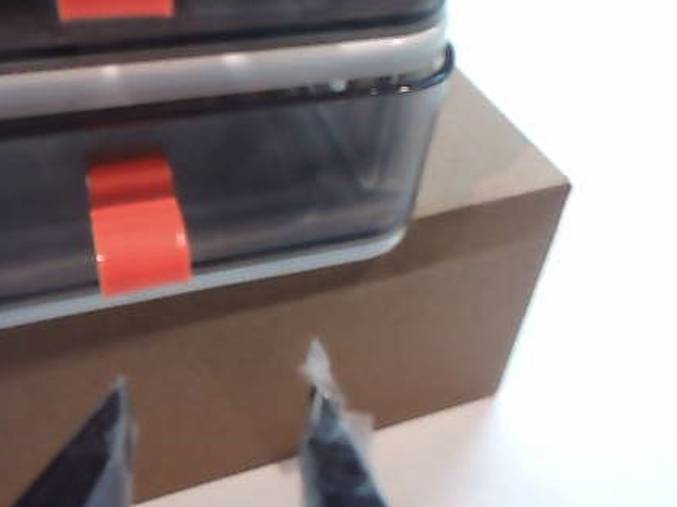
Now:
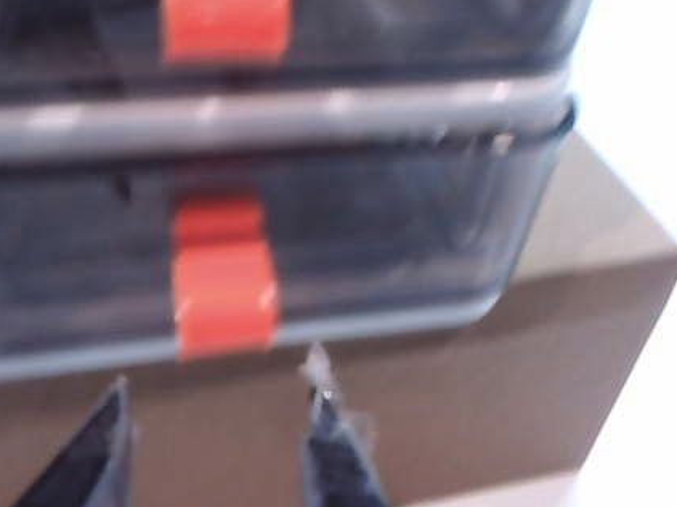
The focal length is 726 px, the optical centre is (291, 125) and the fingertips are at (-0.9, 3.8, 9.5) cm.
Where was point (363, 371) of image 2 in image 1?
[283, 311]
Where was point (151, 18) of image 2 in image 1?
out of view
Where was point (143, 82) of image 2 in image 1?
[43, 51]
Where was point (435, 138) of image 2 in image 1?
[331, 92]
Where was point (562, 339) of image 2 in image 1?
[466, 268]
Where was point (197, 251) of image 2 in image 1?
[112, 206]
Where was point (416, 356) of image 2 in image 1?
[332, 294]
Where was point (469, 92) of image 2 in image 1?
[356, 47]
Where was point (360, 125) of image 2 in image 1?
[259, 82]
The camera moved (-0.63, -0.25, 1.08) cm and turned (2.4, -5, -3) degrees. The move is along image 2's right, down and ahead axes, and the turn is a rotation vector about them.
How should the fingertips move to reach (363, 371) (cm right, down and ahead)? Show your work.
Same point in image 1: (283, 311)
Lens distortion: small
Without the rotation = (283, 311) rotated by (-2.4, 5, 3) degrees = (336, 345)
Shift in x = 336 - 363 = -27 px
Pixels from centre = 336 - 291 = 45 px
Depth = (focal length * move right - pixels from centre * move ahead) / shift = (726 * (-0.63) - 45 * 1.08) / (-27) = (-457.38 - 48.6) / (-27) = -505.98 / (-27) = 18.7 cm
Right of the camera = (x - centre x) * depth / focal length = (363 - 291) * 18.7 / 726 = 1.9 cm
Down from the camera = (y - centre y) * depth / focal length = (371 - 125) * 18.7 / 726 = 6.3 cm
Offset = (right, down, depth) - fingertips = (1.9, 6.3, 18.7) - (-0.9, 3.8, 9.5) = (2.8, 2.5, 9.2) cm
Between the fingers? no
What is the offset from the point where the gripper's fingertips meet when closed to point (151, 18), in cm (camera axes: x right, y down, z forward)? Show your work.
Same point in image 1: out of view, so can't triangulate
Depth: about 11.8 cm
Right of the camera = (x - centre x) * depth / focal length = (151 - 291) * 11.8 / 726 = -2.3 cm
Down from the camera = (y - centre y) * depth / focal length = (18 - 125) * 11.8 / 726 = -1.7 cm
Offset = (right, down, depth) - fingertips = (-2.3, -1.7, 11.8) - (-0.9, 3.8, 9.5) = (-1.4, -5.5, 2.3) cm
Between the fingers? no
